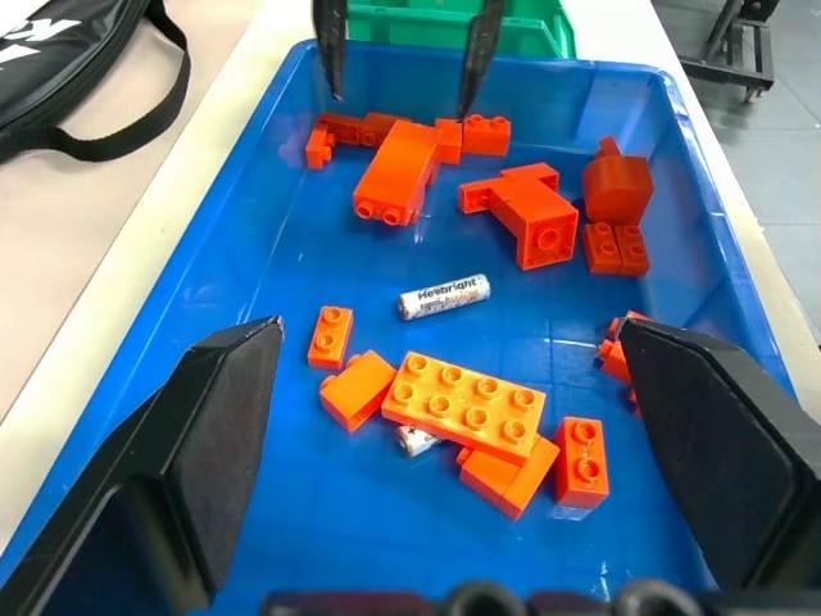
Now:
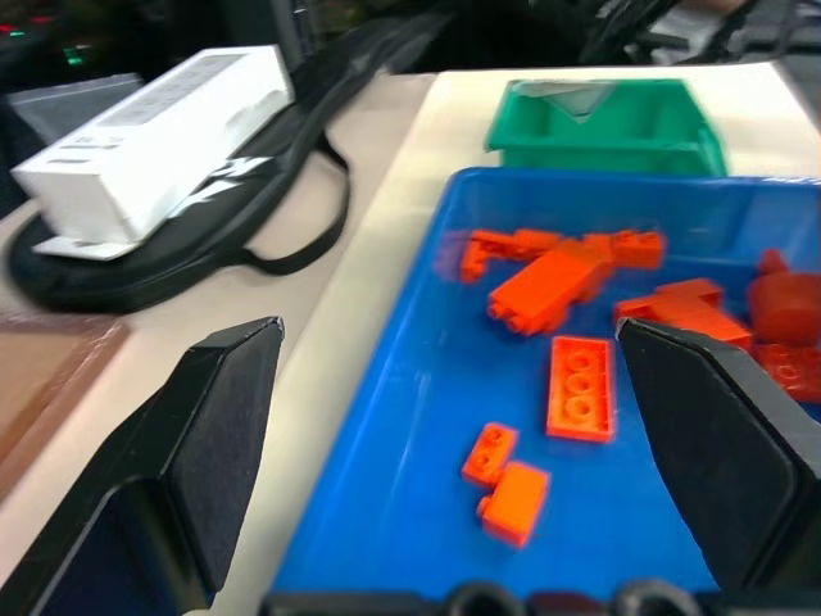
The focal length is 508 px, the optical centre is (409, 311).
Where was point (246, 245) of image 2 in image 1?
[57, 125]
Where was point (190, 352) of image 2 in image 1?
on the gripper
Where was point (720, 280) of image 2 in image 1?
[560, 164]
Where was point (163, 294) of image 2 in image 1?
out of view
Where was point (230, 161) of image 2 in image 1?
[30, 22]
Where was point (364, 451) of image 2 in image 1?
[178, 333]
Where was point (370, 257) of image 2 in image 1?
[208, 141]
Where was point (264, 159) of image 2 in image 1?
[76, 23]
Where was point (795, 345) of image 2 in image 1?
[620, 225]
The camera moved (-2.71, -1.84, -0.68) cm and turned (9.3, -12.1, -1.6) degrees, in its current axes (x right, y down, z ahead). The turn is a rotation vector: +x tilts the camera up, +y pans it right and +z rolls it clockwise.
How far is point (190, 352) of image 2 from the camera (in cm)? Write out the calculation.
Match in image 1: it moves with the camera, so can't triangulate
Estimated depth ≈ 7.7 cm
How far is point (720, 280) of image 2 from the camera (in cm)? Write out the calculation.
Match in image 1: (560, 164)
Lens distortion: small
With the camera's turn undone = (560, 164) rotated by (-9.3, 12.1, 1.6) degrees = (682, 247)
Disparity in x = 682 − 720 = -38 px
Pixels from centre = 682 − 409 = 273 px
Depth = (focal length × move right − pixels from centre × move ahead) ÷ disparity = (508 × (-2.71) − 273 × (-0.68)) ÷ (-38) = (-1376.68 − (-185.64)) ÷ (-38) = -1191.04 ÷ (-38) = 31.3 cm
